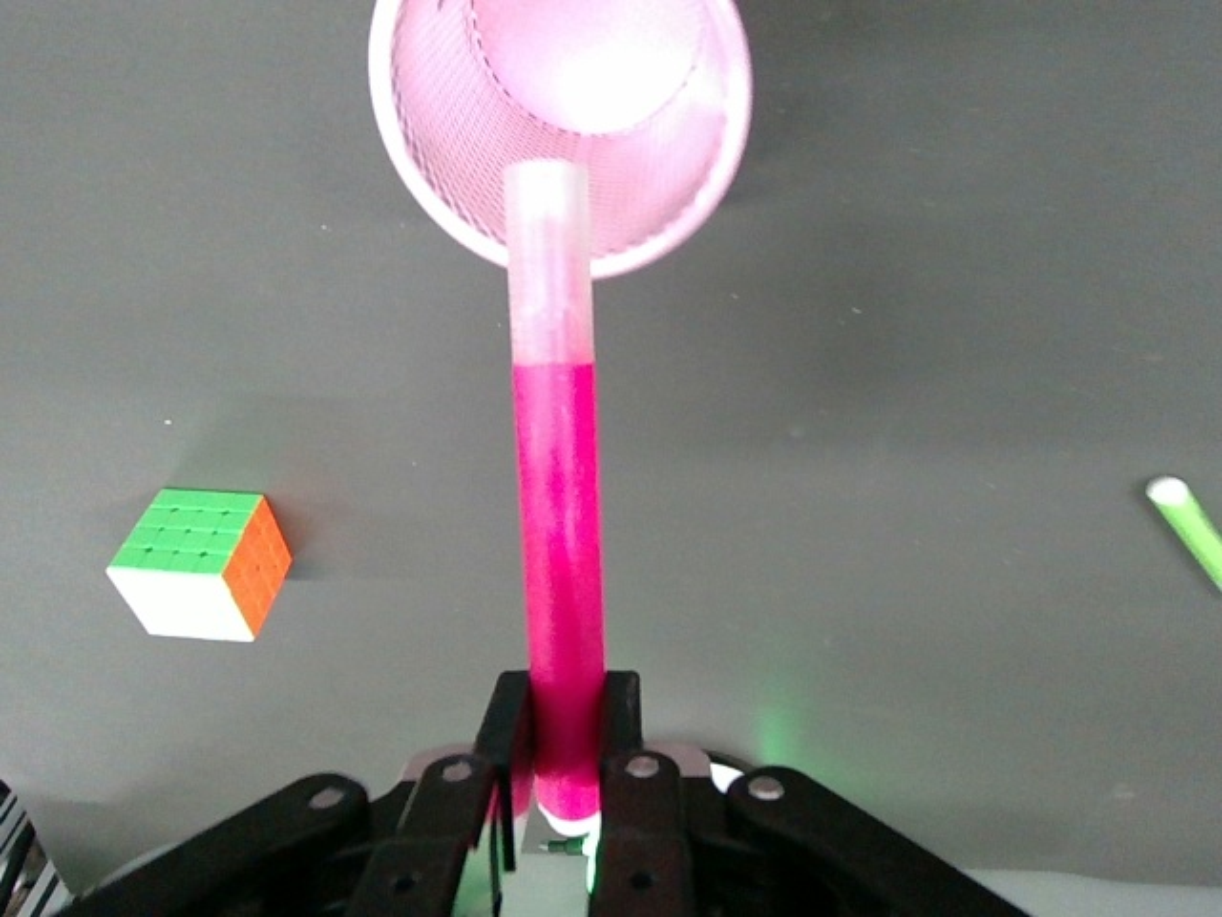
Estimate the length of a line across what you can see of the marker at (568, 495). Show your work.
Actual span ≈ 1.5 cm
Edge pixels: (519, 498), (601, 494)
Span in pixels = √((601 − 519)² + (498 − 494)²) = 82 px
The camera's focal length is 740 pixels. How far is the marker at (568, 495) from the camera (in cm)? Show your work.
Depth = focal length × actual span ÷ span in pixels = 740 × 1.5 ÷ 82 = 13.5 cm
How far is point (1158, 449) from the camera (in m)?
0.36
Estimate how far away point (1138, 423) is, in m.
0.35
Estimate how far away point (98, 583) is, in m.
0.49
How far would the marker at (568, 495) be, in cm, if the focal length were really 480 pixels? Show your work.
Depth = focal length × actual span ÷ span in pixels = 480 × 1.5 ÷ 82 = 8.8 cm
